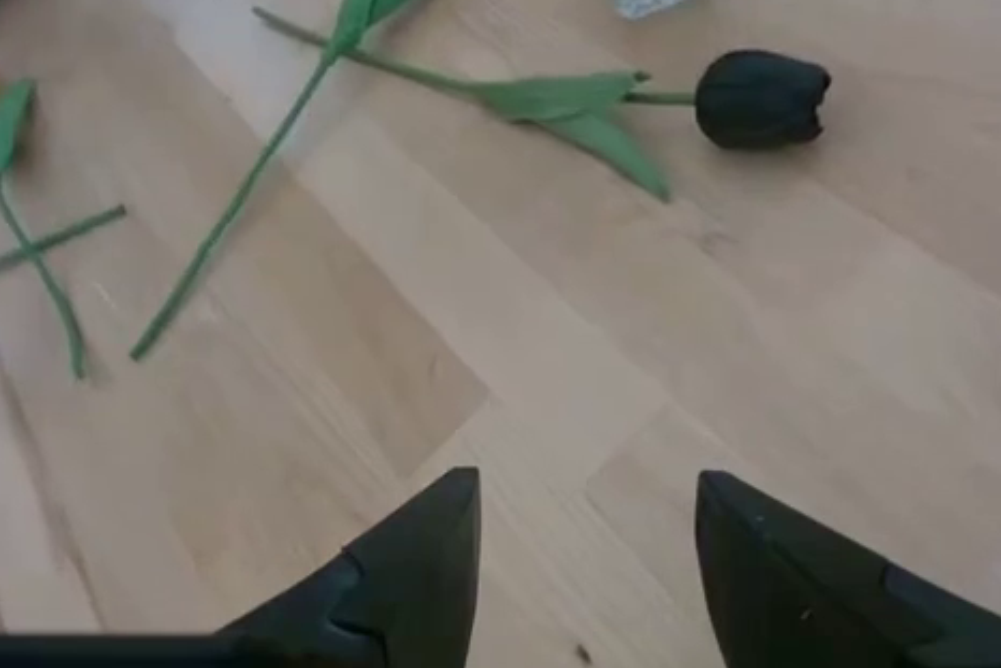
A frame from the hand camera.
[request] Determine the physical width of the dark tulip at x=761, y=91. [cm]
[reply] 4.2cm
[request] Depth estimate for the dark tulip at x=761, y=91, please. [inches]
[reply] 9.5in
